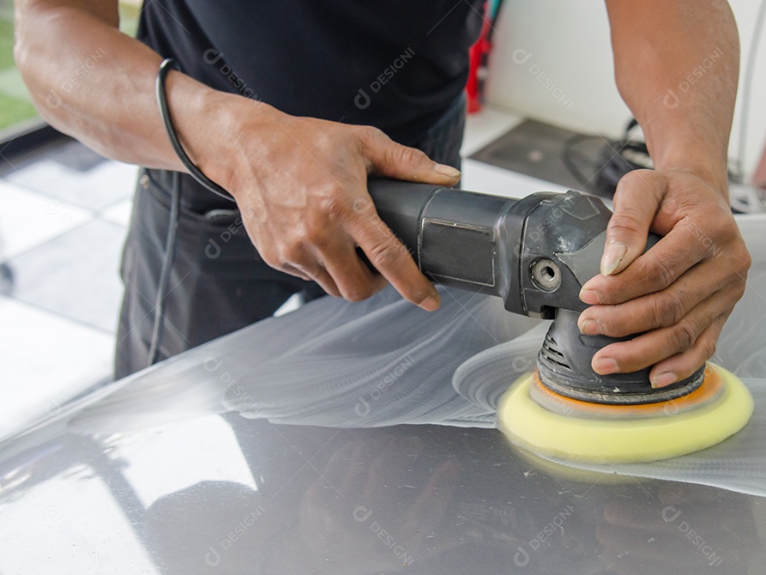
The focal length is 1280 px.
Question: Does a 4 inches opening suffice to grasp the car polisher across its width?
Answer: no

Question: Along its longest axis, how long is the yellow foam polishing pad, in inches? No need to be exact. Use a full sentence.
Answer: In real life, the yellow foam polishing pad is about 6 inches long.

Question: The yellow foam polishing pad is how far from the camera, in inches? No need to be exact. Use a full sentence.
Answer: Relative to the camera, the yellow foam polishing pad sits at a depth of 34 inches.

